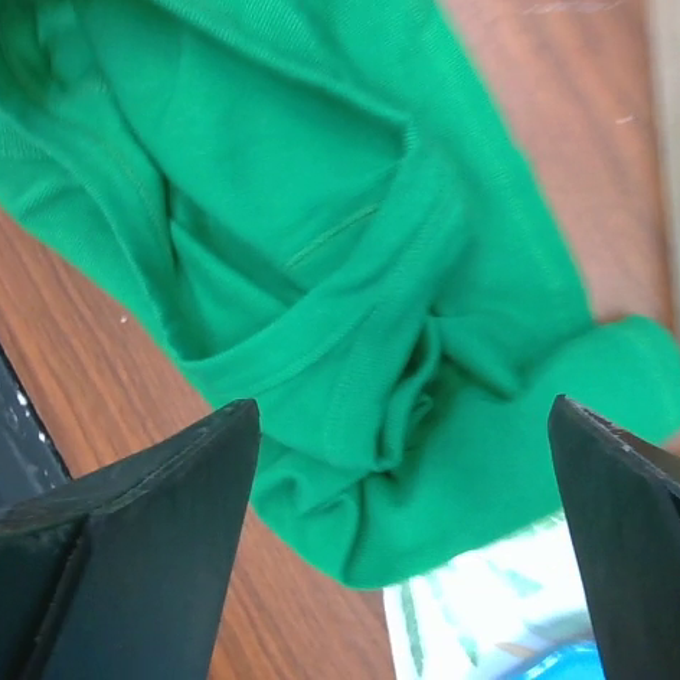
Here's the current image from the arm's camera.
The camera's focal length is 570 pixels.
Are my fingertips within 90 millimeters of the green fabric at x=283, y=169? Format: JSON
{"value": false}
